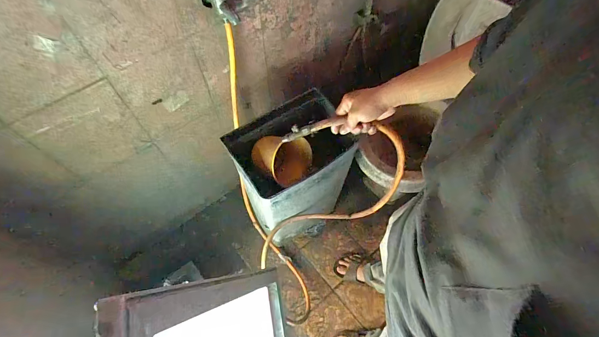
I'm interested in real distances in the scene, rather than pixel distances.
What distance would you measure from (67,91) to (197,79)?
29.1 cm

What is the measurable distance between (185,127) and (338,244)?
733 millimetres

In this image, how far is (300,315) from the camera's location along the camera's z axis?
3.596 feet

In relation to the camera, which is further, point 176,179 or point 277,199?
point 176,179

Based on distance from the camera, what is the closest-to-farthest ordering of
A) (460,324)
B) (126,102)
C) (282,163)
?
1. (460,324)
2. (126,102)
3. (282,163)

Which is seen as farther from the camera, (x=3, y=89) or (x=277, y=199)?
(x=277, y=199)

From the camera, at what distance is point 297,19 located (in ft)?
2.986

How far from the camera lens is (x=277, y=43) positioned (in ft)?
3.043

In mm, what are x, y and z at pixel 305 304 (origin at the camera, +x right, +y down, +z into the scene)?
(22, 495, 1114)

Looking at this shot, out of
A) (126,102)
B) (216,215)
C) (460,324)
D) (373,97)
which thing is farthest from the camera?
(216,215)

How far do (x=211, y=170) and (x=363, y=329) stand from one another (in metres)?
0.788

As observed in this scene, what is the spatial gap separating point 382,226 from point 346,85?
0.585m

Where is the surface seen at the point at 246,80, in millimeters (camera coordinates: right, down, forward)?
(-167, -274, 961)

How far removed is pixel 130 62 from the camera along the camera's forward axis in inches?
25.79

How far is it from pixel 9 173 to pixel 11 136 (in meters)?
0.104

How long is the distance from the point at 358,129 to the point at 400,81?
0.103m

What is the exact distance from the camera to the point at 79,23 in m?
0.541

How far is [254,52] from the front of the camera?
2.950 feet

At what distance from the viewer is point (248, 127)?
33.57 inches

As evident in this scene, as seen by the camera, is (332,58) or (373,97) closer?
(373,97)

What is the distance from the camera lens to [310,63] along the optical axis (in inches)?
42.05

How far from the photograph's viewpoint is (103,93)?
2.178ft

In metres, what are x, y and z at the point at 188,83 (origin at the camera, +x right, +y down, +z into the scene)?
(-0.291, -0.220, 0.801)
